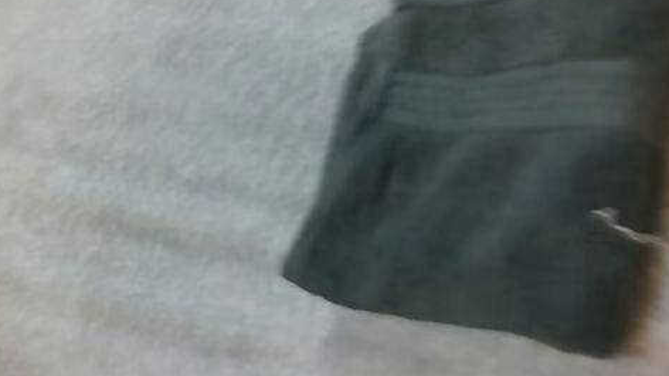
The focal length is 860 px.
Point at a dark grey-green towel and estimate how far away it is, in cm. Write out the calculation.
Location: (503, 119)
Endpoints: (346, 87), (665, 150)
Apparent size = √((665 - 346)² + (150 - 87)²) = 325 px
Actual size ≈ 14.8 cm
Distance = focal length · actual size / apparent size = 860 · 14.8 / 325 = 39.2 cm
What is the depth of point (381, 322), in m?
0.388
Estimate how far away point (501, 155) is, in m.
0.371
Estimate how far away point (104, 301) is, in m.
0.471
